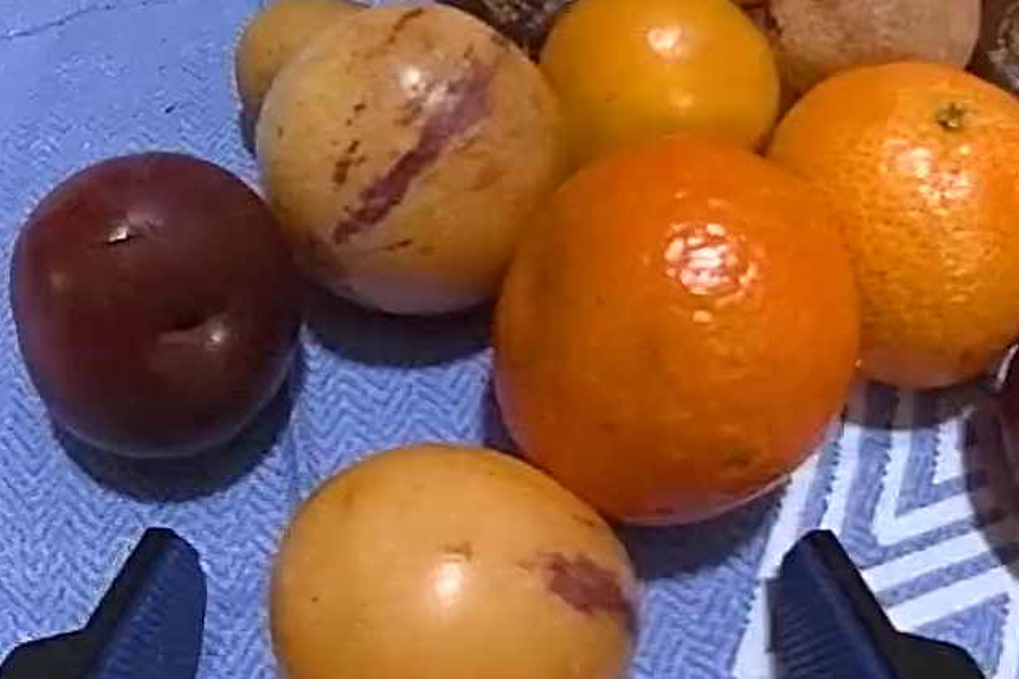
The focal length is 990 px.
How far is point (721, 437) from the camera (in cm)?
10.3
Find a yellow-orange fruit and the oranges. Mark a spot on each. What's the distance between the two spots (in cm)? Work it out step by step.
Yellow-orange fruit: pixel (451, 612), depth: about 9.3 cm
Oranges: pixel (676, 328), depth: about 10.0 cm
Gap across the image: about 3.6 cm
Depth gap = 10.0 - 9.3 = 0.7 cm
Straight-line distance = sqrt(gap across the image^2 + depth gap^2) = sqrt(3.6^2 + 0.7^2) = 3.7 cm
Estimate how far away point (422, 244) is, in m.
0.12
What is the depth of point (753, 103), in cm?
13.8
